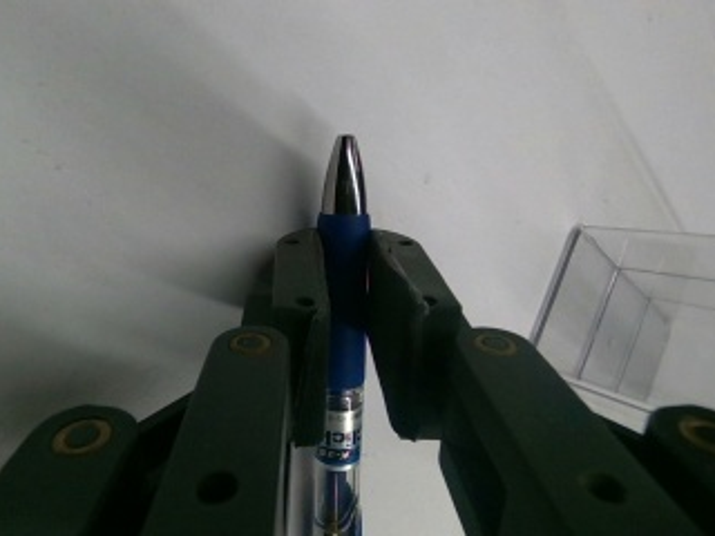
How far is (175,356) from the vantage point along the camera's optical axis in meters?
0.097

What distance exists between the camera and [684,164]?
0.249 meters

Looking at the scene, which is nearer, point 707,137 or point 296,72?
point 296,72

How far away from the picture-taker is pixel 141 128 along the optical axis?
0.086 meters

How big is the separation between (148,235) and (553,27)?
0.475ft

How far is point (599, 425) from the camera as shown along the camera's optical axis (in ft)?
0.199

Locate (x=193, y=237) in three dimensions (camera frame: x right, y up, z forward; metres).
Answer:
(-0.033, 0.006, 0.095)

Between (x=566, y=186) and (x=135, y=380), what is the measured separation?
159 mm

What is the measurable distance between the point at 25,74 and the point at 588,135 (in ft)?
0.591

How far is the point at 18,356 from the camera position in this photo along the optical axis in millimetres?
78

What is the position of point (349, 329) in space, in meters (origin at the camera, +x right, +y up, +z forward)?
(-0.002, -0.012, 0.099)

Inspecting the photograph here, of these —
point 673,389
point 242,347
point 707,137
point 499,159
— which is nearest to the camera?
point 242,347

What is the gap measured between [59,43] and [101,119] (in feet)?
0.043

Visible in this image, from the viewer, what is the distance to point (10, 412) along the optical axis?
79 mm

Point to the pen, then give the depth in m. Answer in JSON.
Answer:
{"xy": [345, 278], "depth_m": 0.097}

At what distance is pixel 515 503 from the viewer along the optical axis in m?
0.057

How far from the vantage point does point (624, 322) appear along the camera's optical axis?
0.235m

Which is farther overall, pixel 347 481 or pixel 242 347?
pixel 347 481
